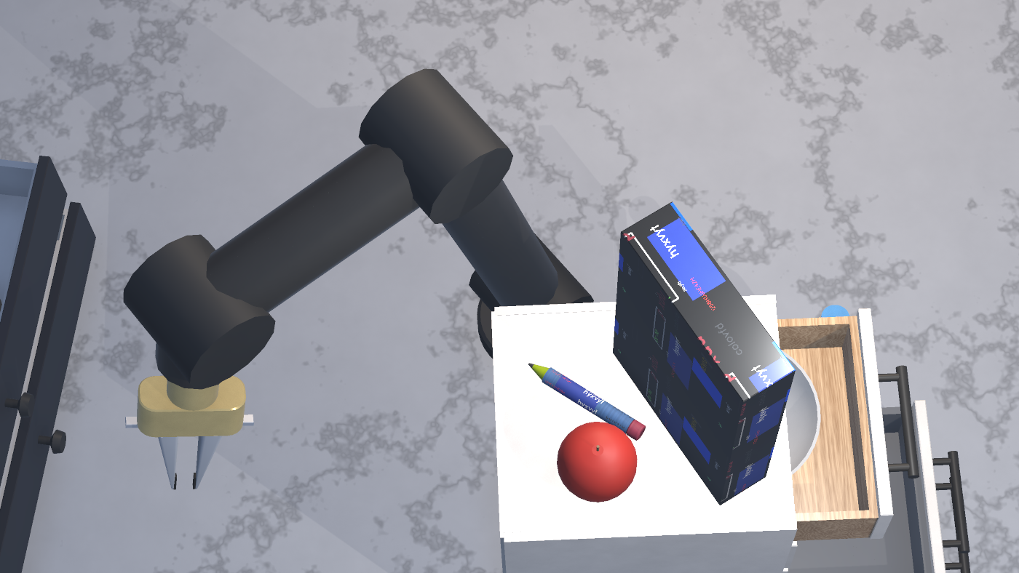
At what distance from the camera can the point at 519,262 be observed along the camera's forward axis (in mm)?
2380

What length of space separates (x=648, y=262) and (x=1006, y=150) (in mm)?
1005

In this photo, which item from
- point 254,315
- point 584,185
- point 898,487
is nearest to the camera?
point 254,315

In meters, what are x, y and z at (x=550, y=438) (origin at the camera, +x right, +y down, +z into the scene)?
(0.039, 0.144, 2.149)

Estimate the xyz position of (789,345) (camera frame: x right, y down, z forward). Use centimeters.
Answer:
(27.9, 5.9, 226.4)

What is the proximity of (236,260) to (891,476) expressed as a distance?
2.715 ft

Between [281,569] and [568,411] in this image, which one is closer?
[568,411]

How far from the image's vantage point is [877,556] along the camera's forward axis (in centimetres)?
246.9

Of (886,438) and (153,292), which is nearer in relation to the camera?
(153,292)

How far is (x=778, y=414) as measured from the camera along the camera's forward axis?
1959 mm

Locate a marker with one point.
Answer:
(589,401)

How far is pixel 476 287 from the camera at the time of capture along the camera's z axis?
2.594 meters

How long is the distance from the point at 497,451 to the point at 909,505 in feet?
1.839

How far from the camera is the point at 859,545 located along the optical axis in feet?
8.118

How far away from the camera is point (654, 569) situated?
221.4cm

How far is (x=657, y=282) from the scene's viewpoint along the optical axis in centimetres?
190.0

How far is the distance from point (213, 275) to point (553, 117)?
2.659 feet

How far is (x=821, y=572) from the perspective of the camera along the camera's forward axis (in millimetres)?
2463
